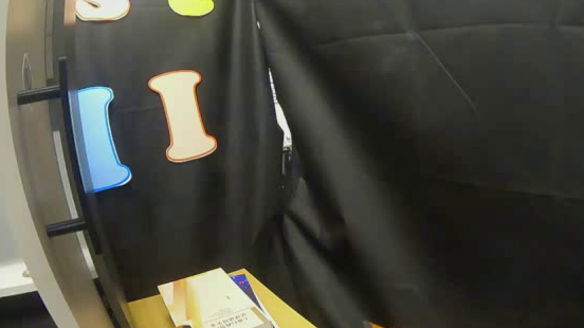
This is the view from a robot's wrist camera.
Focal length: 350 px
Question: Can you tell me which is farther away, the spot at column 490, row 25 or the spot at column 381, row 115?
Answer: spot at column 381, row 115

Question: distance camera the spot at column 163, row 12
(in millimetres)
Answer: 914

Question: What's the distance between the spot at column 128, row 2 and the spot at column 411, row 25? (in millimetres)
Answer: 804

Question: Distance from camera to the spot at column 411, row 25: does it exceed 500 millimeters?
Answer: Yes.

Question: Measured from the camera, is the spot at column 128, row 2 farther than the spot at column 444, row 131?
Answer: Yes.

